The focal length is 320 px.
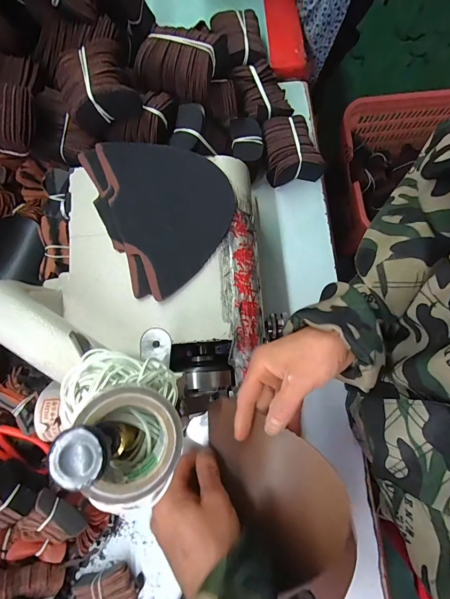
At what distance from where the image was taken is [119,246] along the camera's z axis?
0.370 metres

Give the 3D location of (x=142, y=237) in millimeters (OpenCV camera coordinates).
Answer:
(-94, -70, 368)

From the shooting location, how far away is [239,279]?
1.204ft

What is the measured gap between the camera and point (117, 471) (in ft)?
0.495

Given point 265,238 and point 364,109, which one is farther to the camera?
point 364,109

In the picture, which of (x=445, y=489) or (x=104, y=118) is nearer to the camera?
(x=445, y=489)

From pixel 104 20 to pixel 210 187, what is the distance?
0.277 m

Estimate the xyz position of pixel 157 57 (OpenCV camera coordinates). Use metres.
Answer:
(-0.085, -0.307, 0.410)

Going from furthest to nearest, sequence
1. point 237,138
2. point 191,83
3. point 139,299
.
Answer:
point 237,138 → point 191,83 → point 139,299

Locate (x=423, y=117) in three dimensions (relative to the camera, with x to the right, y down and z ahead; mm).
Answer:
(686, -631, 1117)

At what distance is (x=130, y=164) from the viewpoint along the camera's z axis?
38.6cm

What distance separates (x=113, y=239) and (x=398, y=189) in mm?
312

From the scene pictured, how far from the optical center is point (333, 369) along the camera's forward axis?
0.890 ft

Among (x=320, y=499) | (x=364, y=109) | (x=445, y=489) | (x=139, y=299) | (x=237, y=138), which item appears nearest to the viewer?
(x=445, y=489)

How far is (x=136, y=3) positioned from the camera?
0.487 metres

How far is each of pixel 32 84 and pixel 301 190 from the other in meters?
0.407

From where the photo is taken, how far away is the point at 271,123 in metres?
0.508

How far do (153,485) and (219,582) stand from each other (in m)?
0.129

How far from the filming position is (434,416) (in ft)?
0.846

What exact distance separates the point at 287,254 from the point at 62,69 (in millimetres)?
383

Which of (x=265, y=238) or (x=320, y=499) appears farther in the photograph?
(x=265, y=238)

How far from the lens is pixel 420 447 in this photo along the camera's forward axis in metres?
0.270

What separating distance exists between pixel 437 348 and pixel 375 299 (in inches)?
2.42
